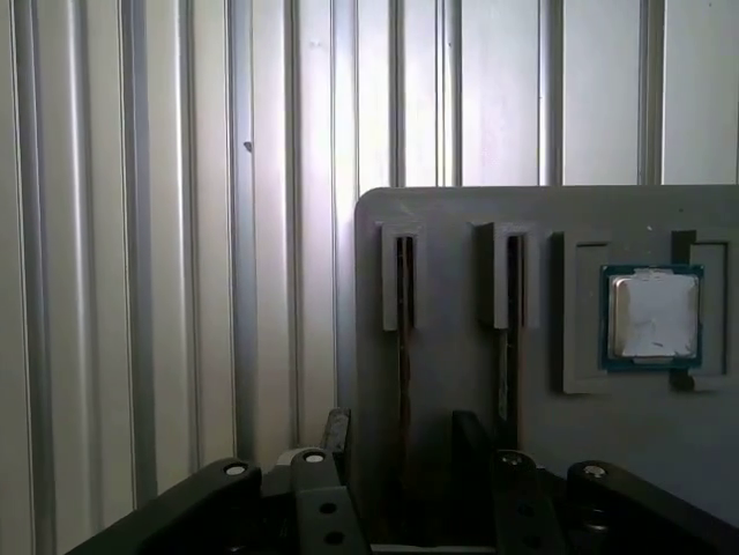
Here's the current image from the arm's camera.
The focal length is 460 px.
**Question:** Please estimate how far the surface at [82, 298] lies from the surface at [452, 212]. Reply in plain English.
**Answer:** About 145 millimeters apart.

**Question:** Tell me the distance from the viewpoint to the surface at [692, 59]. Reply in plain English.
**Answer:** Roughly 174 millimeters from the viewpoint.

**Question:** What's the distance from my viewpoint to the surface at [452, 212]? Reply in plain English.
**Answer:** The depth is 166 millimeters.

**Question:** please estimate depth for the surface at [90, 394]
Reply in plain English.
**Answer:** Estimated at 177 millimeters.

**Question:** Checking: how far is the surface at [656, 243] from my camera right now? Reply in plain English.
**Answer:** It's about 166 millimeters away.

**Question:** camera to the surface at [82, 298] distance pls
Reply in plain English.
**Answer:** 176 millimeters, roughly.

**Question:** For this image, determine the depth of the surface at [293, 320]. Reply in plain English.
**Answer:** Estimated at 177 millimeters.

